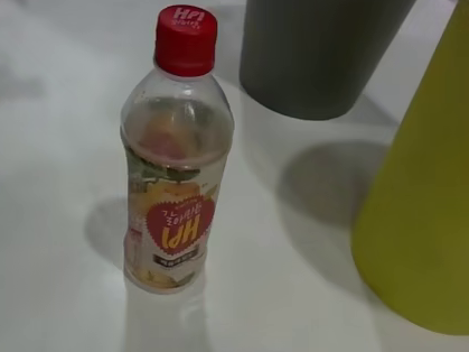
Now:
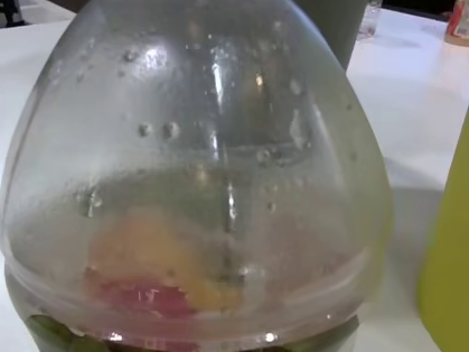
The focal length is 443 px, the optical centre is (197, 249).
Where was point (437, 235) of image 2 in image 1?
[374, 183]
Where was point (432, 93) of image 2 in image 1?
out of view
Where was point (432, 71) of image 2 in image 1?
out of view
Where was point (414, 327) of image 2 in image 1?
[344, 234]
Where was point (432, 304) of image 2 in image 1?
[358, 223]
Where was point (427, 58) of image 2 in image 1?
out of view
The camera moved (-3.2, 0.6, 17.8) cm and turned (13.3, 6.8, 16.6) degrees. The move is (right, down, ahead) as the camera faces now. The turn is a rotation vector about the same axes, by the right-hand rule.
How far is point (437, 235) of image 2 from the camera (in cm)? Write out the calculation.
Same point in image 1: (374, 183)
Lens distortion: small
Corrected for the turn = (374, 183) rotated by (-13.3, -6.8, -16.6) degrees = (303, 248)
Shift in x = 303 - 437 = -134 px
Pixels from centre = 303 - 197 = 106 px
Depth = (focal length * move right - pixels from centre * move ahead) / shift = (443 * (-3.2) - 106 * 17.8) / (-134) = (-1417.6 - 1886.8) / (-134) = -3304.4 / (-134) = 24.7 cm
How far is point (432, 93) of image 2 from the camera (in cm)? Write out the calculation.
Same point in image 1: out of view, so can't triangulate
Estimated depth ~ 55.9 cm
